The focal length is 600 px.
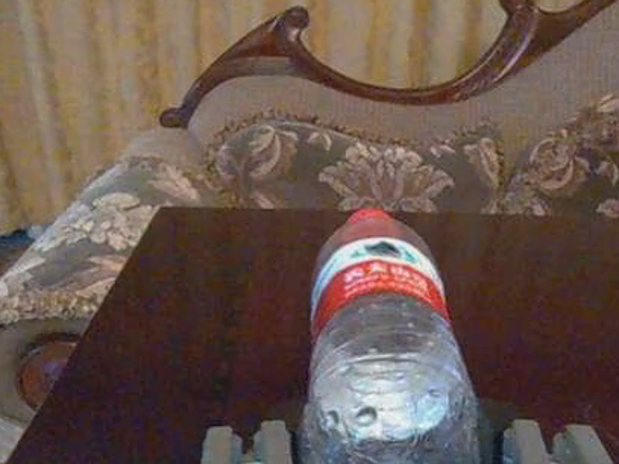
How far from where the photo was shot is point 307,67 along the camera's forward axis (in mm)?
1568

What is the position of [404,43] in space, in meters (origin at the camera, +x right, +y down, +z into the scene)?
(0.324, -0.637, 2.055)

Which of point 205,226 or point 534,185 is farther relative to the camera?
point 534,185

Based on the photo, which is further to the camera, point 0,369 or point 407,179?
point 407,179

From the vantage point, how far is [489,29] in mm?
1970

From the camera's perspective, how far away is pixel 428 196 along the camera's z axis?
139.3 centimetres

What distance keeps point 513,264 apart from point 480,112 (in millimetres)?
1266

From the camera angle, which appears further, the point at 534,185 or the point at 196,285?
the point at 534,185

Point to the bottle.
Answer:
[381,355]

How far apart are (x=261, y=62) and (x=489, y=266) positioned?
4.186 feet

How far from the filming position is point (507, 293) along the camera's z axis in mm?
348

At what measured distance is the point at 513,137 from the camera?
5.023 feet

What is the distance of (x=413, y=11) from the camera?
6.597ft

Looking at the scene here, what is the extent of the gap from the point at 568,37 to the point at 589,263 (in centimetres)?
137.3

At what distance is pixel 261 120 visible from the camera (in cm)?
138.4

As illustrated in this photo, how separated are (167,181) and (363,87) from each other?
62.3cm

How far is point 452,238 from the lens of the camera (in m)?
0.42

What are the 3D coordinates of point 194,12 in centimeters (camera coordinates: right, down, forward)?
(-36.7, -70.8, 203.5)
